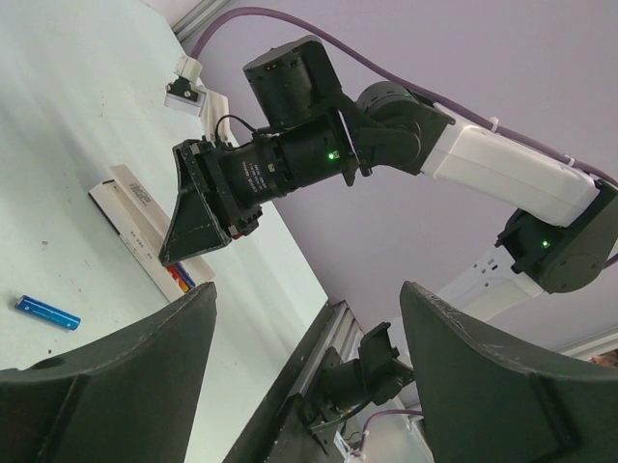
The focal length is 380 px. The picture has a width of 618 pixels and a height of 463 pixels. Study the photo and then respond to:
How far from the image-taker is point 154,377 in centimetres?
9.0

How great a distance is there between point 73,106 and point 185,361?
41.9cm

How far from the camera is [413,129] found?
12.66 inches

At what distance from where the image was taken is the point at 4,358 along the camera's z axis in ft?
0.790

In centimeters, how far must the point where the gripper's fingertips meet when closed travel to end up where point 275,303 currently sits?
46.2

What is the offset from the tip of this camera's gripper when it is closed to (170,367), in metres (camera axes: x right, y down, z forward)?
(-0.036, 0.018, -0.049)

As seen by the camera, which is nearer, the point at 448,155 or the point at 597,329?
the point at 448,155

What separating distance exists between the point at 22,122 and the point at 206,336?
13.48 inches

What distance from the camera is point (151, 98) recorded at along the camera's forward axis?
1.869 ft

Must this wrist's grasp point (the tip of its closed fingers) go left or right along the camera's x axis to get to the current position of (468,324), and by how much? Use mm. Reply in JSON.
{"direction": "right", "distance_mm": 43}

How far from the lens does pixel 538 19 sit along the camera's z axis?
2.225ft

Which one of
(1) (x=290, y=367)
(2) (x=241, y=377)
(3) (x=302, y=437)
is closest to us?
(2) (x=241, y=377)

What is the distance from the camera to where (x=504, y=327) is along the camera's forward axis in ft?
2.587

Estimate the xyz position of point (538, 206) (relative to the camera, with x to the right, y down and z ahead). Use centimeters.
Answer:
(22.6, -2.8, 37.5)

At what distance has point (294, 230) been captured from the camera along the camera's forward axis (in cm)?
87.5

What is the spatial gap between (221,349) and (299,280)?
0.304m

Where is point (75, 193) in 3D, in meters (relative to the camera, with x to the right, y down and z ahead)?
(-0.227, -0.039, 0.358)

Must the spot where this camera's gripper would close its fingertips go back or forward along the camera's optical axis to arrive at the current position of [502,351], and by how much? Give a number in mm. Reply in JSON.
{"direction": "back", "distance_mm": 68}

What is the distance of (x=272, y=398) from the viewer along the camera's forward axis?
0.473m

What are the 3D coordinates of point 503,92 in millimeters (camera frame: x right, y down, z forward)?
(365, -272, 714)

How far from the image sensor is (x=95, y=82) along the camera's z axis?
1.539 ft

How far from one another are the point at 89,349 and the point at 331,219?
773 millimetres

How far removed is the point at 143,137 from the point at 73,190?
168 millimetres

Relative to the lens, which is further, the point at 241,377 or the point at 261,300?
the point at 261,300

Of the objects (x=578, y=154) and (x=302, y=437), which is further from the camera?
(x=578, y=154)

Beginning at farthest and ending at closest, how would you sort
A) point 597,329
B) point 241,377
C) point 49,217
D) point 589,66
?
point 597,329 > point 589,66 > point 241,377 > point 49,217
